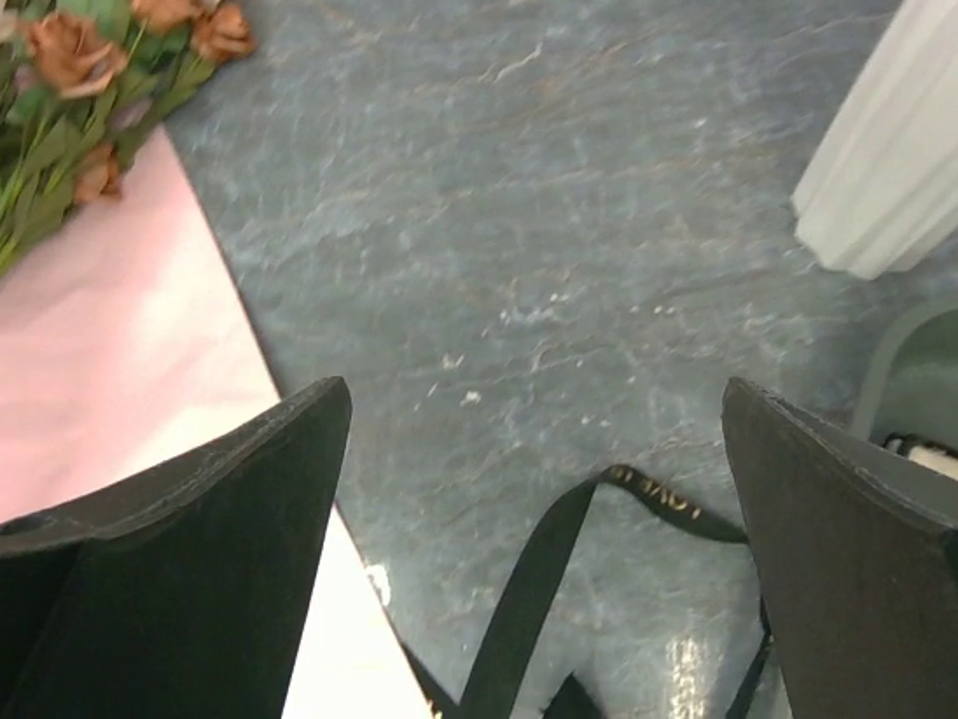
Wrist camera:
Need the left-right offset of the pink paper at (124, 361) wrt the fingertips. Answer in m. left by 0.245
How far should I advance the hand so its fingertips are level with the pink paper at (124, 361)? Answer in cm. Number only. 15.4
